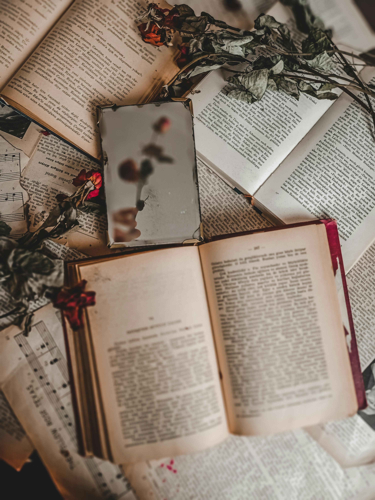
Give your best guess for how wide the yellowed book page at (156,354) is.
Answer:
10.1 centimetres
How about the dried rose at (74,303), does it exceed 2 centimetres across? (yes/no)
Answer:
yes
The dried rose at (74,303) — depth?
Answer:
33.2 centimetres
Distance of the green-gray leaf at (255,82) from the lens?
Answer:
35.4 centimetres
